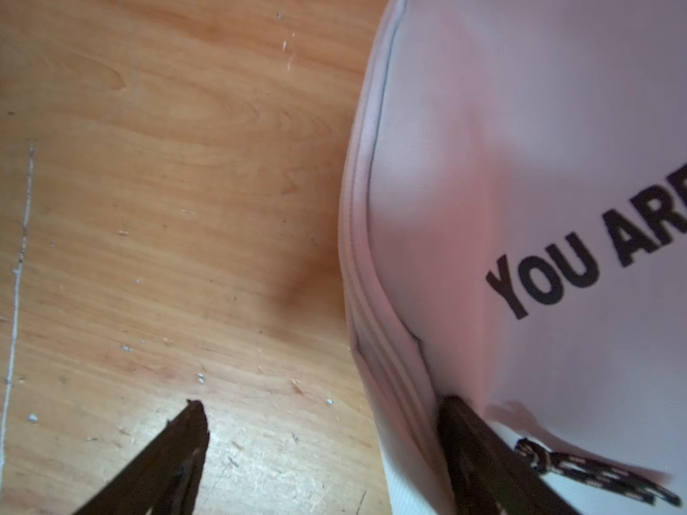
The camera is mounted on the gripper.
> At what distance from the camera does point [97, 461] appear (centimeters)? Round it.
Roughly 13 cm from the viewpoint.
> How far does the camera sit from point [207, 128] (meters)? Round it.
Close to 0.12 m.
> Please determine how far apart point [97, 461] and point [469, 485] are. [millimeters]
approx 157 mm
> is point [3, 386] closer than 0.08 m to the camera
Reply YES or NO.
NO
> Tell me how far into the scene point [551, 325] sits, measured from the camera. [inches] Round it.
4 in, roughly.
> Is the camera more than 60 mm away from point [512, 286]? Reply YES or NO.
YES
